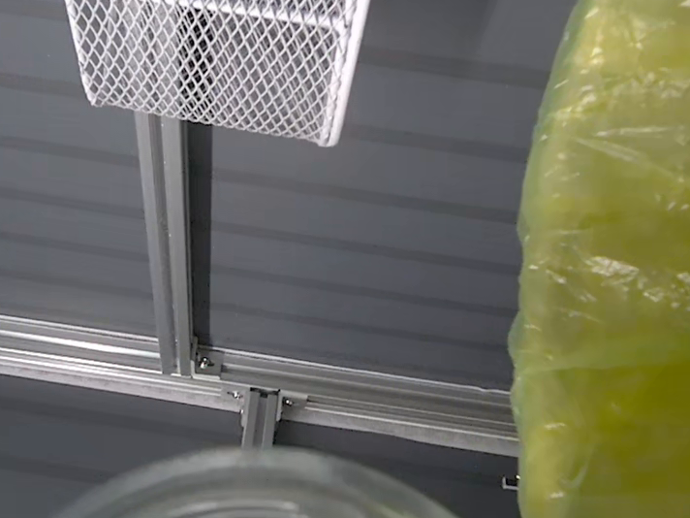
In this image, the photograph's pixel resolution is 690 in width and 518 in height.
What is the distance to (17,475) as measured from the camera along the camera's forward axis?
1.917 feet

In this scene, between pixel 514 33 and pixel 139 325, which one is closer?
pixel 514 33

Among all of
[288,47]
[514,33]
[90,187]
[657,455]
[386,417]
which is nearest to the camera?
[657,455]

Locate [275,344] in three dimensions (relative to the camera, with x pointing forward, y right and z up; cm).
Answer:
(64.0, -7.3, -8.0)

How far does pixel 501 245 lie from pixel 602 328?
0.319 meters

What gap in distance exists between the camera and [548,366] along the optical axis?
0.198 meters

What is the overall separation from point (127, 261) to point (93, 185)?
86 millimetres

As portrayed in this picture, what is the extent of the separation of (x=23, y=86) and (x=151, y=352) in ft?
0.988

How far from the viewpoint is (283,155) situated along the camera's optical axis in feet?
1.475

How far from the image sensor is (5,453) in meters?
0.594

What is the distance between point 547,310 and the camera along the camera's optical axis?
0.662ft

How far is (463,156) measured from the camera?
0.445 m

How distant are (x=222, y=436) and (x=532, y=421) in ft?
1.637

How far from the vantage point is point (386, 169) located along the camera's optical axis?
0.456 m

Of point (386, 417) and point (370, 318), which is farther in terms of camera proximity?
point (386, 417)

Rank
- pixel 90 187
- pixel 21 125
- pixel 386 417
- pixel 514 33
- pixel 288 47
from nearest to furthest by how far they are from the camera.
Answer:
pixel 288 47, pixel 514 33, pixel 21 125, pixel 90 187, pixel 386 417

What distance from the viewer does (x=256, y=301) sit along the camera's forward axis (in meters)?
0.585

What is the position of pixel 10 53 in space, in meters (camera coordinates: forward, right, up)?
(0.396, -0.215, 0.121)

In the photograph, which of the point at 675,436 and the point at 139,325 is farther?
the point at 139,325

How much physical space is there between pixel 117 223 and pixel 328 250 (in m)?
0.171

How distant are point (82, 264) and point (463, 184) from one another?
33.2 cm

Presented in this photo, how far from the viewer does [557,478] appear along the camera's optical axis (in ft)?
0.610

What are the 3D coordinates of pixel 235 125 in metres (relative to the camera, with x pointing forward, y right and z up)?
(0.268, -0.047, 0.051)
